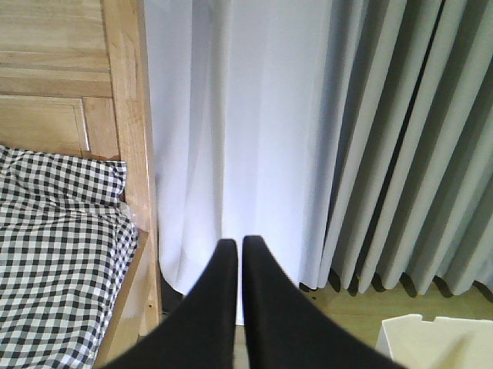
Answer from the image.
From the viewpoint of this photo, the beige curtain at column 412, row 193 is 117.6 cm away.
